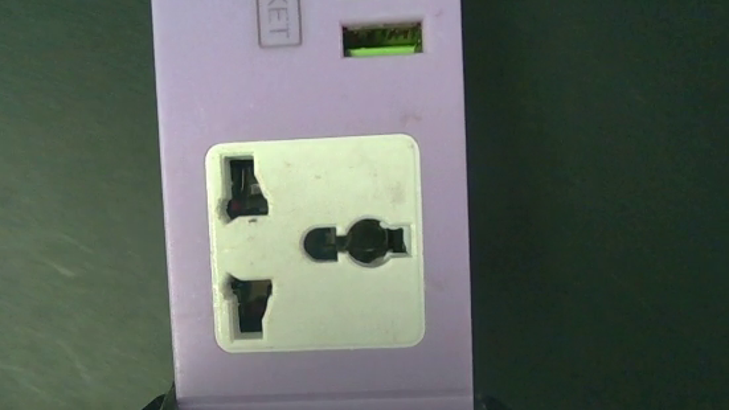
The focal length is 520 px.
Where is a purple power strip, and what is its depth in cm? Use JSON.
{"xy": [311, 56], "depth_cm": 8.0}
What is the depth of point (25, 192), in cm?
11.5
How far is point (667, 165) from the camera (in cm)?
10.7
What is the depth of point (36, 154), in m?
0.115
